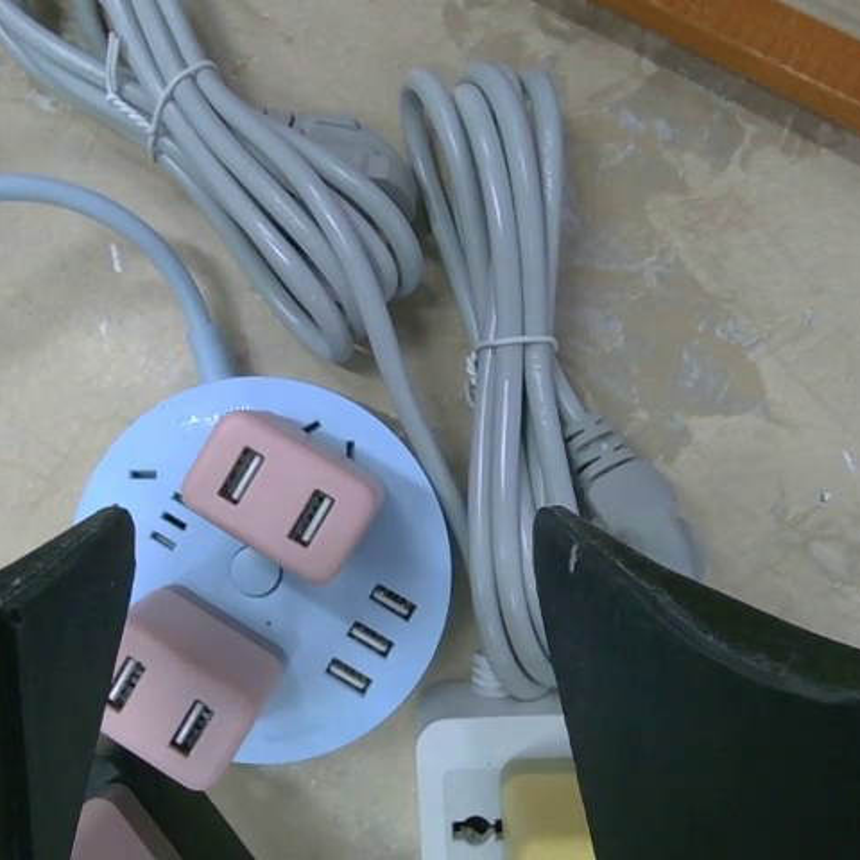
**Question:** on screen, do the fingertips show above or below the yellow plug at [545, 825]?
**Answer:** Above.

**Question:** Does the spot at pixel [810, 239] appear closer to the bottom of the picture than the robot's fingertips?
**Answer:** No.

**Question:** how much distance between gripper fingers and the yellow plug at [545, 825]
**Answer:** 8.8 centimetres.

